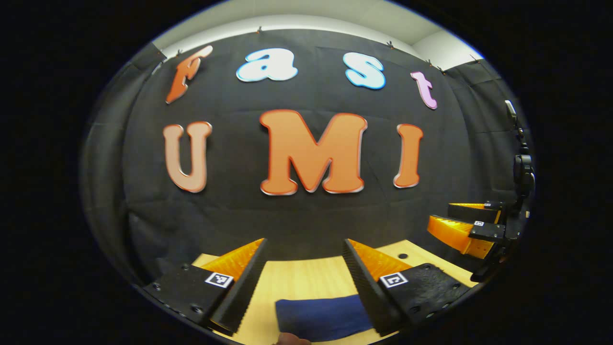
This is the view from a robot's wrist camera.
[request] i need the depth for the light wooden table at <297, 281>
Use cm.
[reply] 42.5 cm
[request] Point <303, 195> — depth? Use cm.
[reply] 50.6 cm
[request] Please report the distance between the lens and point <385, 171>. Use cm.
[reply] 53.7 cm
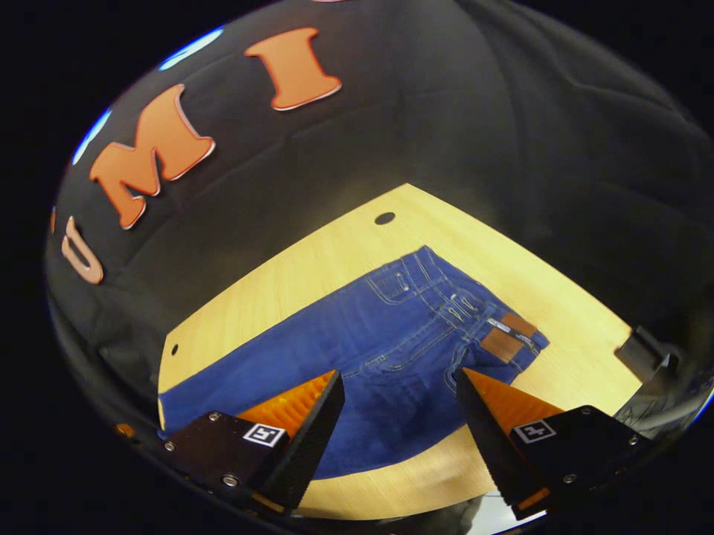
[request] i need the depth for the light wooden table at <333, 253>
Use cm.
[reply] 59.4 cm
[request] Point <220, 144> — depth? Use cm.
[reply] 44.1 cm
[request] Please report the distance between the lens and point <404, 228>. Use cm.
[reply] 55.0 cm
